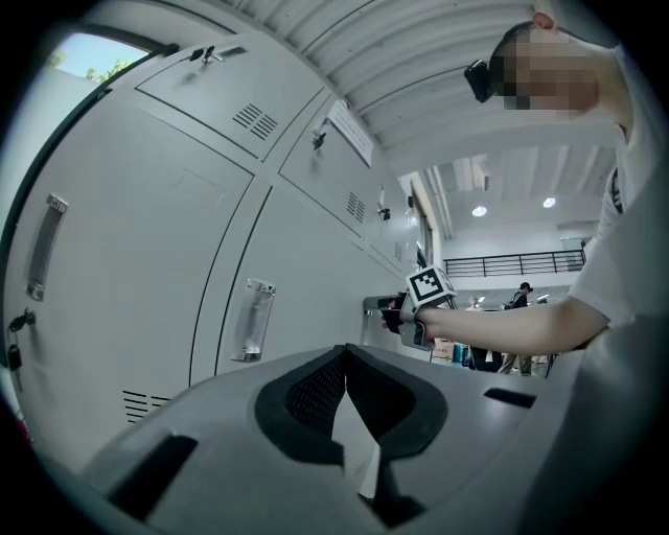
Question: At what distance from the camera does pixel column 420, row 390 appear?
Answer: around 5.2 centimetres

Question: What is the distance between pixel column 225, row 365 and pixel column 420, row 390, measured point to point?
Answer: around 22.0 centimetres

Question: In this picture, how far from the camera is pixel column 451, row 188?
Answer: around 380.7 centimetres

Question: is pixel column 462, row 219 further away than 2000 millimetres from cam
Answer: yes

